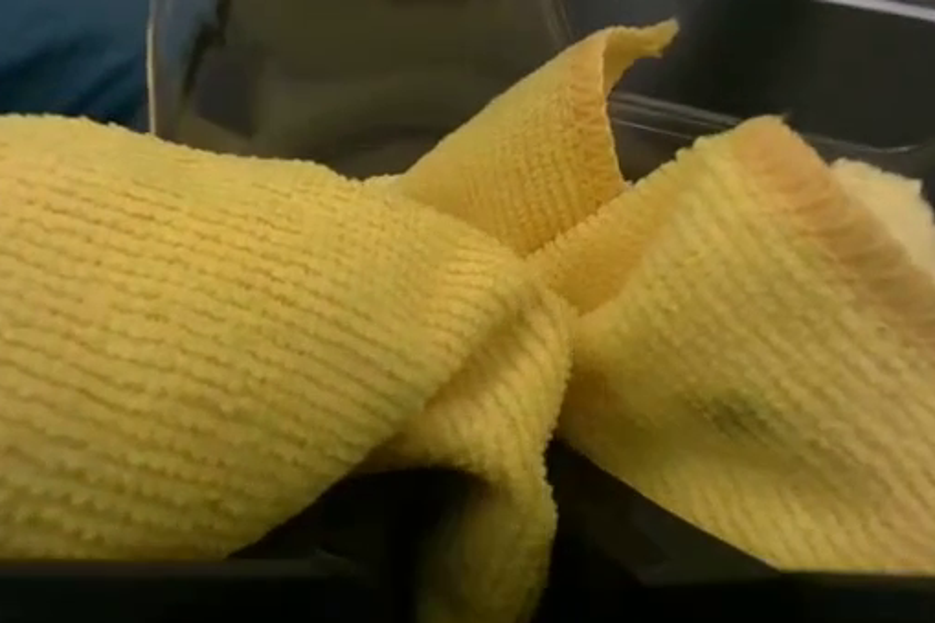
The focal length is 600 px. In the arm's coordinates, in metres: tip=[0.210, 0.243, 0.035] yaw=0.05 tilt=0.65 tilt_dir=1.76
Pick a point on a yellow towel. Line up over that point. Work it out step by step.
Yellow towel: at (147, 331)
Where the gripper would land: (459, 435)
Gap right in the picture: about -0.028 m
Gap up in the picture: about 0.002 m
Picture right, in the arm's axes = (cos(yaw), sin(yaw)) = (cos(0.05), sin(0.05)) = (0.999, 0.050)
Picture up, in the arm's axes = (-sin(yaw), cos(yaw)) = (-0.050, 0.999)
Move = gap right * picture right + gap up * picture up = -0.028 * (0.999, 0.050) + 0.002 * (-0.050, 0.999) = (-0.028, 0.001) m
New position = tip + move = (0.210, 0.243) + (-0.028, 0.001) = (0.182, 0.244) m
Distance to move = sqrt((-0.028)^2 + 0.001^2) = 0.028 m
Already lined up (within 0.02 m)? 0.028 >= 0.02, so no
